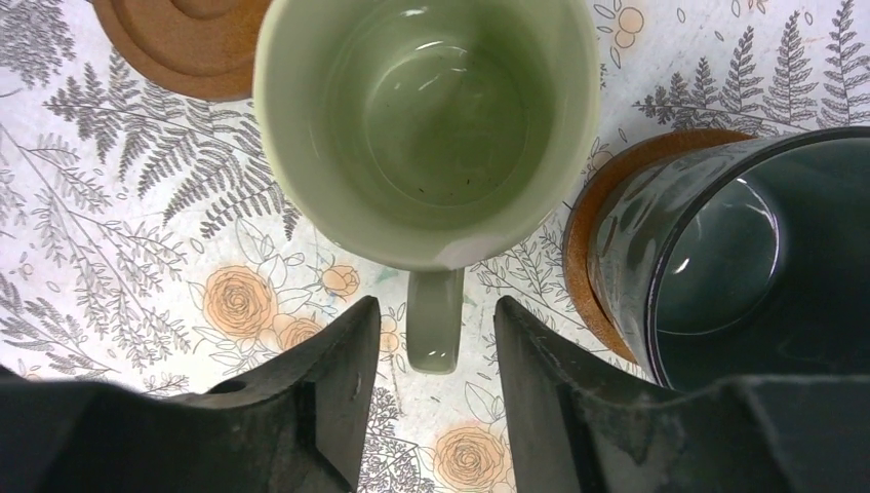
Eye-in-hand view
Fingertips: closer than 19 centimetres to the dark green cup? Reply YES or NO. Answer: YES
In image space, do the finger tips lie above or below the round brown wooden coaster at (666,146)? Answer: below
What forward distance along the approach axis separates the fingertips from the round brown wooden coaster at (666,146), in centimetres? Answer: approx. 7.3 centimetres
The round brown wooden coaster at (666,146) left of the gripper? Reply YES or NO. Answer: NO
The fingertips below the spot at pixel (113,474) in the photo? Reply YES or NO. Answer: NO
